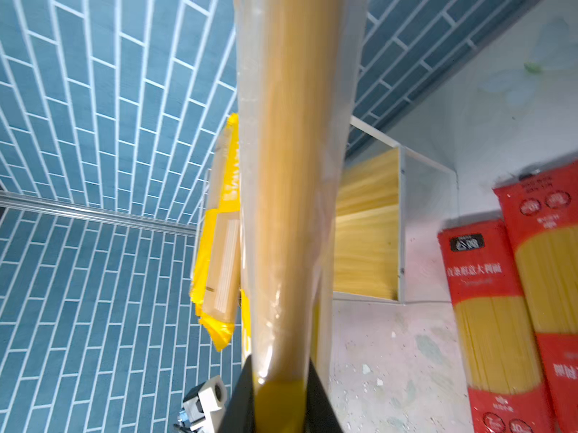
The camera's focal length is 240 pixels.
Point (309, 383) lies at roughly 0.065 meters from the camera.
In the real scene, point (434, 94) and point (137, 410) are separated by 1.052 meters, point to point.
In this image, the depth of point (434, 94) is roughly 0.513 meters.
